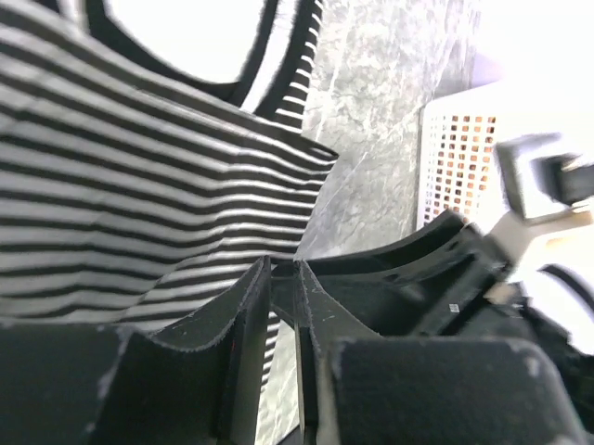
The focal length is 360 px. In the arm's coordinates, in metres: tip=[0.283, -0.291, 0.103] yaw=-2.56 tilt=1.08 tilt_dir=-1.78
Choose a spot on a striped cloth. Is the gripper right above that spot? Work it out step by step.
Striped cloth: at (145, 190)
Going straight down, the gripper lands at: (160, 234)
Error right in the image ~ -0.007 m
Error up in the image ~ 0.025 m
Image right, in the arm's axes = (cos(yaw), sin(yaw)) = (cos(-2.56), sin(-2.56)) = (-0.836, -0.549)
Image up, in the arm's axes = (-sin(yaw), cos(yaw)) = (0.549, -0.836)
Move = error right * image right + error up * image up = -0.007 * (-0.836, -0.549) + 0.025 * (0.549, -0.836) = (0.020, -0.017) m
Goal = tip + move = (0.283, -0.291) + (0.020, -0.017) = (0.303, -0.308) m
Length of the move = sqrt(0.020**2 + (-0.017)**2) = 0.026 m
Lined up (within 0.02 m)? 0.026 >= 0.02, so no
